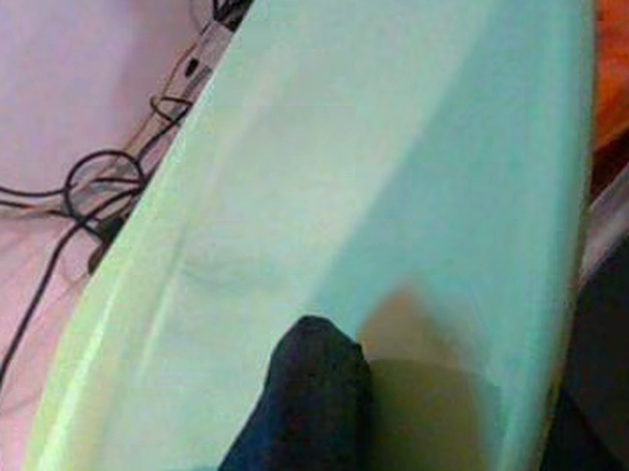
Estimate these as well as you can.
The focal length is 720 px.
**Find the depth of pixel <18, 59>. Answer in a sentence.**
In camera coordinates, pixel <18, 59> has a depth of 70 cm.

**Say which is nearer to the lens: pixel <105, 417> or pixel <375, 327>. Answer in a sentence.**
Between pixel <105, 417> and pixel <375, 327>, the one more in the foreground is pixel <375, 327>.

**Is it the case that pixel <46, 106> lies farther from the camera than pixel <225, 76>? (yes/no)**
yes

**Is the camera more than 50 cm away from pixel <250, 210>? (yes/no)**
no

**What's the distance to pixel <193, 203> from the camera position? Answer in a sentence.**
The distance from the camera to pixel <193, 203> is 22 cm.

